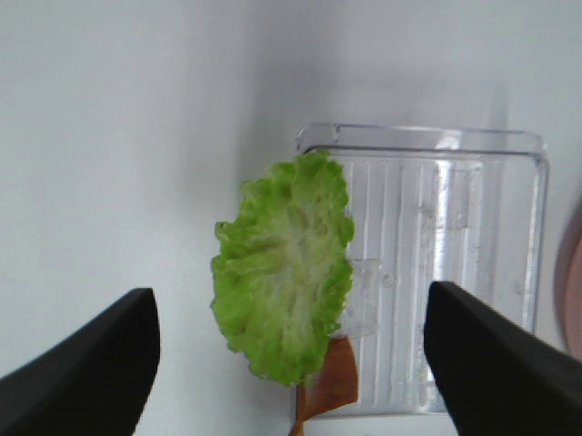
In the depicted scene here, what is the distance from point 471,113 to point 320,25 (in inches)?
4.26

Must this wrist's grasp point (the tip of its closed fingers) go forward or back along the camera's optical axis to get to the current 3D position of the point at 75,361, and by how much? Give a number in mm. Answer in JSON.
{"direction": "back", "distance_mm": 40}

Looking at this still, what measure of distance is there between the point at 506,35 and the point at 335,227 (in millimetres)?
162

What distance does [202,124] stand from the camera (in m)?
0.259

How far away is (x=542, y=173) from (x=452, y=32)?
108 mm

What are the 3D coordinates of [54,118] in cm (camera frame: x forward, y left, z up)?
(24.7, 12.8, 4.4)

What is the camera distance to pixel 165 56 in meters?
0.252

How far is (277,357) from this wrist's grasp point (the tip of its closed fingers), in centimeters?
9.4

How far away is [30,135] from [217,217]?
0.361 feet

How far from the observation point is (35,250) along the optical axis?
253 mm

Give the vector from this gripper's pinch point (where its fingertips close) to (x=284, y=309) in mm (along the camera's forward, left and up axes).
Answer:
(90, 2, -21)

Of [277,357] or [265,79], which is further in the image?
[265,79]

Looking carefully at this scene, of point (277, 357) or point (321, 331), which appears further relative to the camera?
point (321, 331)

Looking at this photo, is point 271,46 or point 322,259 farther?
point 271,46

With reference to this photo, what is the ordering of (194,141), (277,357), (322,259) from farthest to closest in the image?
(194,141)
(322,259)
(277,357)

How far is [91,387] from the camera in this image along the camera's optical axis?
0.271ft

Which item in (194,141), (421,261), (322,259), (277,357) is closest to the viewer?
(277,357)

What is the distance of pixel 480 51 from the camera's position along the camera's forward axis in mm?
278

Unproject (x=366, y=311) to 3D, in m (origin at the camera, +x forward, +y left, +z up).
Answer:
(0.286, -0.049, -0.072)

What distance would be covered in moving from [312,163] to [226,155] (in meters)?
0.068

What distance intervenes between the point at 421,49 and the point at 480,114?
0.056 metres

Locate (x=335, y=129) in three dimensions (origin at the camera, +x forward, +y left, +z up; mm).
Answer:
(270, -28, 42)

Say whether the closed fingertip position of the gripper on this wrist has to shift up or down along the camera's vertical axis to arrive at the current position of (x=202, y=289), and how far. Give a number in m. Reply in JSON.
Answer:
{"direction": "down", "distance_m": 0.023}

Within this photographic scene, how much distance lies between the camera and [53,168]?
25.0cm

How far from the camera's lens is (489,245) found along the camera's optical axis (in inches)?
11.47

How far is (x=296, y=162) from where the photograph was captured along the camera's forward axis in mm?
208

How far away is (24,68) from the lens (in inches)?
9.54
